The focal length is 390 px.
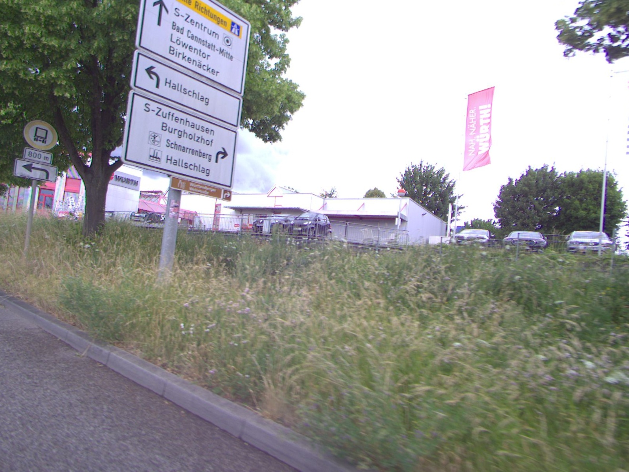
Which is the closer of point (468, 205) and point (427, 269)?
point (427, 269)

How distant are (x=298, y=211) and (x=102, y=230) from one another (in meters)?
34.9

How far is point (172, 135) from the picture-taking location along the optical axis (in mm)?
6374

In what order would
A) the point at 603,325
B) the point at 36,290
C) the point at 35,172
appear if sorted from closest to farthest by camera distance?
1. the point at 603,325
2. the point at 36,290
3. the point at 35,172

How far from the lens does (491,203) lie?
5340cm

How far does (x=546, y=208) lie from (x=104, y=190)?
55.7 m

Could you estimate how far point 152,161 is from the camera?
615cm

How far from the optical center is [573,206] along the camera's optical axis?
46.9 metres

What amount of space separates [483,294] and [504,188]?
5253cm

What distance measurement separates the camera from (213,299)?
21.2 ft

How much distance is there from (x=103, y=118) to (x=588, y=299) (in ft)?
37.1

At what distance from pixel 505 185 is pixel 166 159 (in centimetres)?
5410

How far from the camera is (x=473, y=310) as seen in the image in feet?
17.5

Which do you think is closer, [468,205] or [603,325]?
[603,325]

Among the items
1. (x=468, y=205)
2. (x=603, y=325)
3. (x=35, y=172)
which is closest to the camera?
(x=603, y=325)

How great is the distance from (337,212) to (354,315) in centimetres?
3716

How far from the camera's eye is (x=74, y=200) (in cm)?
3723

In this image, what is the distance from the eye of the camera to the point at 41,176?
813 centimetres

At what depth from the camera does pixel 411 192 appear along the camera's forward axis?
58711 millimetres

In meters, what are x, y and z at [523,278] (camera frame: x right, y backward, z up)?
(3.38, -6.34, -0.66)

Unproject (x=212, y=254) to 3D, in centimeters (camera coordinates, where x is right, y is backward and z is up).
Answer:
(-241, -909, -42)

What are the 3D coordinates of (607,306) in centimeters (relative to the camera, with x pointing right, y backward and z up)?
(418, -560, -97)

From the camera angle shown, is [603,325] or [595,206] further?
[595,206]
